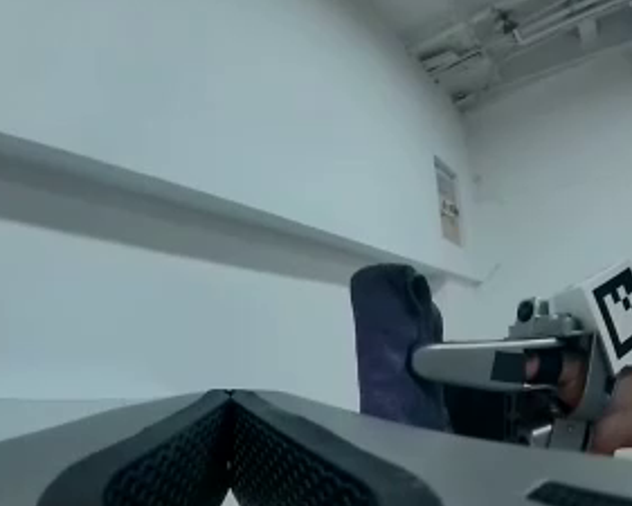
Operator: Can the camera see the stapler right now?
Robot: No.
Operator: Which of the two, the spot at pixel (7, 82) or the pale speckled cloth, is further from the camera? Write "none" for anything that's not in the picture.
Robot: none
Operator: which one closer to camera, the spot at pixel (138, 212) or the cloth? Write "none" for anything that's not in the picture.
Robot: Closer: the cloth
